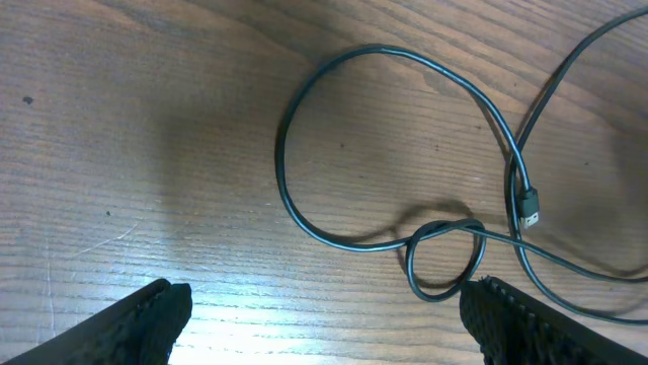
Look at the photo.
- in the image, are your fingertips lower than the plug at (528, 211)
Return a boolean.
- True.
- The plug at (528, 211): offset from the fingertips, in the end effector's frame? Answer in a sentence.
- The fingertips will meet the plug at (528, 211) after a gripper-frame move of 14.2 cm right, 4.6 cm down and 12.6 cm forward.
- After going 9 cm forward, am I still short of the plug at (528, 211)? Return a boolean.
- True
